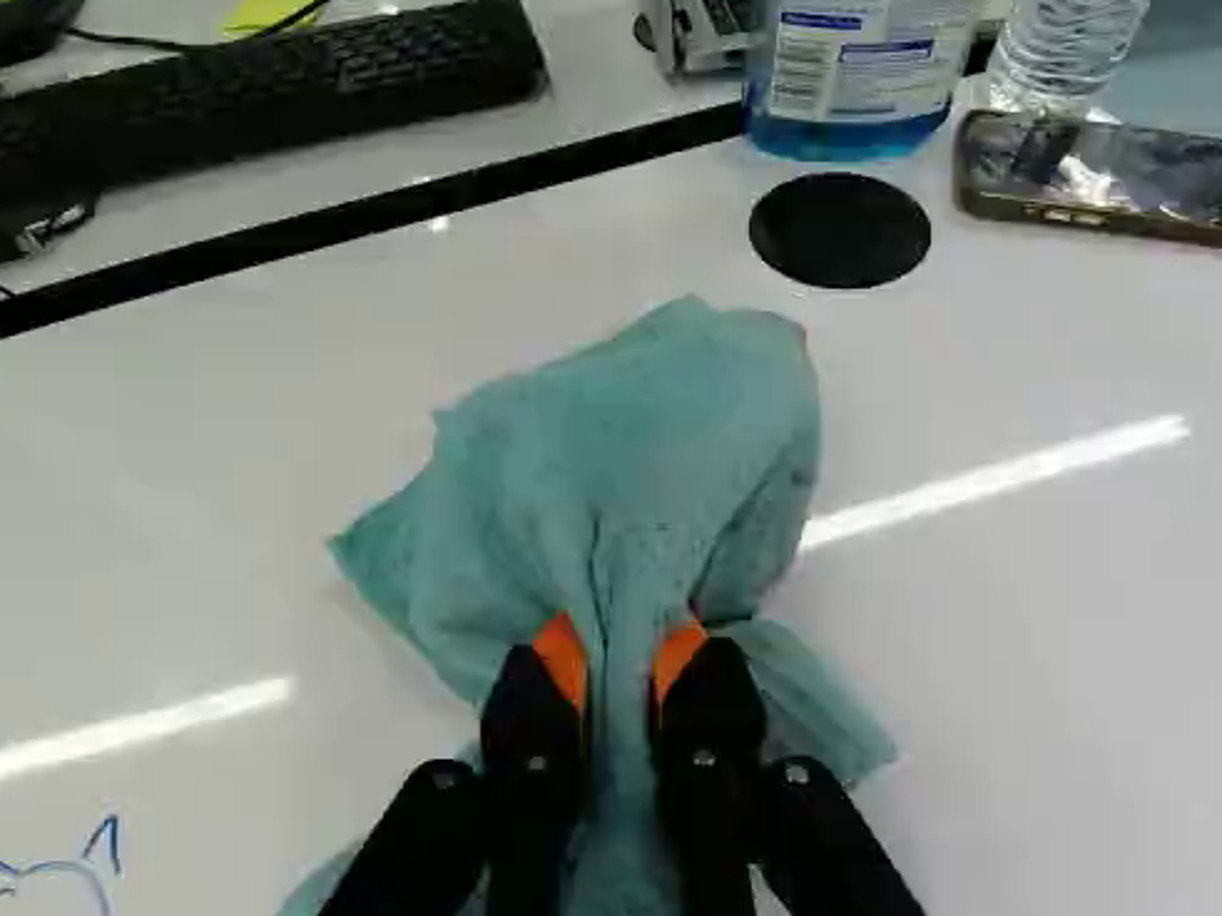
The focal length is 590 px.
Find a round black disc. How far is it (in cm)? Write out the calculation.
Position in the image: (827, 227)
Endpoints: (750, 230), (929, 230)
Size in pixels = 929 - 750 = 179 px
Actual size ≈ 8.9 cm
Distance from the camera = focal length * actual size / size in pixels = 590 * 8.9 / 179 = 29.3 cm
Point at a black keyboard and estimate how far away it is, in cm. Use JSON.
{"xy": [70, 140], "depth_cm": 34.4}
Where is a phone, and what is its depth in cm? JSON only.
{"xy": [1116, 177], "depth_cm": 29.2}
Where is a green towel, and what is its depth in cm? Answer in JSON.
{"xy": [618, 486], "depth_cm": 16.1}
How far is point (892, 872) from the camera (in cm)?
10.3
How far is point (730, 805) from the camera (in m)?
0.116
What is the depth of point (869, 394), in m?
0.256
